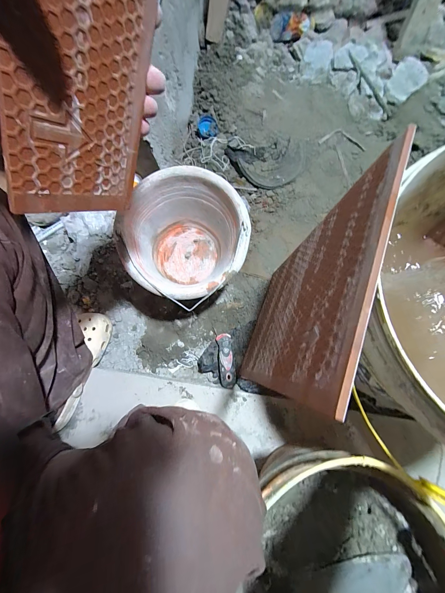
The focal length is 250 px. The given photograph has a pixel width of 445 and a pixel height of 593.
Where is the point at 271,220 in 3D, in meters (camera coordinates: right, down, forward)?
(0.129, -0.200, 0.662)

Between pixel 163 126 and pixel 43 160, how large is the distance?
50.4 centimetres

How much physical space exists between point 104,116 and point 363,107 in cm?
83.1

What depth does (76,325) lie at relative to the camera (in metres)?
0.456

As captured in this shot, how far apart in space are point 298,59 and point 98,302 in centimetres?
96.3

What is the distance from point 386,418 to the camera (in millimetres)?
481

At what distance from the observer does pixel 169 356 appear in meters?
0.576

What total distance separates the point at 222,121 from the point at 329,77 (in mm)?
350

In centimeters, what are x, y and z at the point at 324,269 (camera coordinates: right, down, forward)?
(11.1, -2.9, 27.2)

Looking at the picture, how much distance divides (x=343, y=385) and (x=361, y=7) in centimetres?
128.2

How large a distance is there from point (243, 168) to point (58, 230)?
0.525 meters

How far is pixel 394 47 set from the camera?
29.30 inches

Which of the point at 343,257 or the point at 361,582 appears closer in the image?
the point at 343,257

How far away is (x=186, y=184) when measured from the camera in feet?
1.696

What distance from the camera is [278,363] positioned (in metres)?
0.301

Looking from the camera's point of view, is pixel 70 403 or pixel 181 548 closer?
pixel 181 548

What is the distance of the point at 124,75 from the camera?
0.207 meters

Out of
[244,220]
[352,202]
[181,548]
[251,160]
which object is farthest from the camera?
[251,160]

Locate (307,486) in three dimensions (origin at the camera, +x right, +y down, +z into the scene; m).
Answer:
(0.116, 0.258, 0.339)

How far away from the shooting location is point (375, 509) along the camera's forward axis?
328 mm

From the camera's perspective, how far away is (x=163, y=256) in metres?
0.619

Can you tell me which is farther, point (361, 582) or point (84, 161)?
point (361, 582)

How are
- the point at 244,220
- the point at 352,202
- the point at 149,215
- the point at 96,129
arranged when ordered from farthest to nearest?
the point at 149,215
the point at 244,220
the point at 352,202
the point at 96,129
